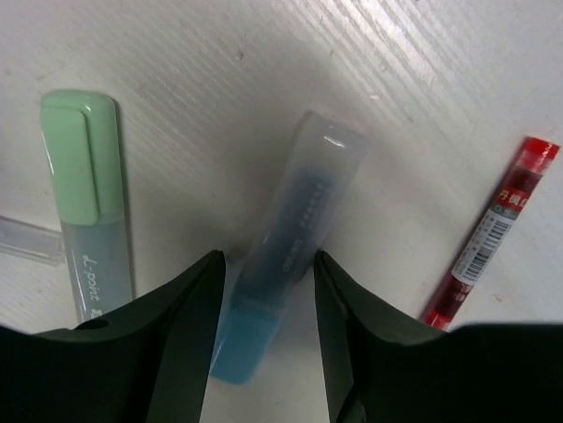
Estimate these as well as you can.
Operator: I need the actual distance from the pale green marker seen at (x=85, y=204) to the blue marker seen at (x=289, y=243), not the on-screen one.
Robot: 7.6 centimeters
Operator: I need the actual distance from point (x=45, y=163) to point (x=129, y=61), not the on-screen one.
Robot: 5.4 centimeters
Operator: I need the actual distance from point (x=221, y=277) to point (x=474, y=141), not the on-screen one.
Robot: 10.5 centimeters
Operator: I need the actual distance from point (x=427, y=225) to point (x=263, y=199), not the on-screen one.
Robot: 6.5 centimeters
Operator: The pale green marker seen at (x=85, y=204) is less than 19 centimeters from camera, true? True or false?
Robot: true
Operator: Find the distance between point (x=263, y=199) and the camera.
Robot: 14.2 centimeters
